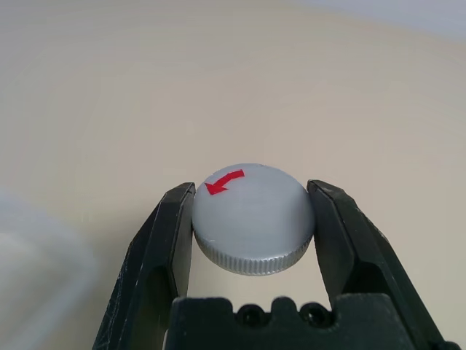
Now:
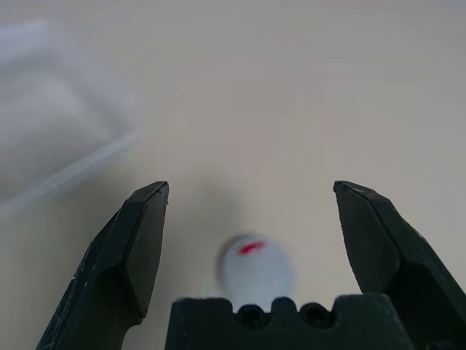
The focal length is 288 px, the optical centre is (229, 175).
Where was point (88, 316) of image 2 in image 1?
on the gripper
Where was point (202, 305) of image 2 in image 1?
on the gripper
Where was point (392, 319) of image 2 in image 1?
on the gripper
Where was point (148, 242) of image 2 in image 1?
on the gripper
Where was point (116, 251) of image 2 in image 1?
on the gripper
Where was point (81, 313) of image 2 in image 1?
on the gripper
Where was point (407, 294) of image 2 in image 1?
on the gripper
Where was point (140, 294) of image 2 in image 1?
on the gripper
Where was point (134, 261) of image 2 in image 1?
on the gripper
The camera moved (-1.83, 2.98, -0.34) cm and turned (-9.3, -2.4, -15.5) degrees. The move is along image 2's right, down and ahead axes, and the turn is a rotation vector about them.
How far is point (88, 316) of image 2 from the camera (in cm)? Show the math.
Match in image 1: it moves with the camera, so can't triangulate
Estimated depth: about 6.7 cm
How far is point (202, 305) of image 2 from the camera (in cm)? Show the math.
Match in image 1: it moves with the camera, so can't triangulate
Estimated depth: about 6.1 cm
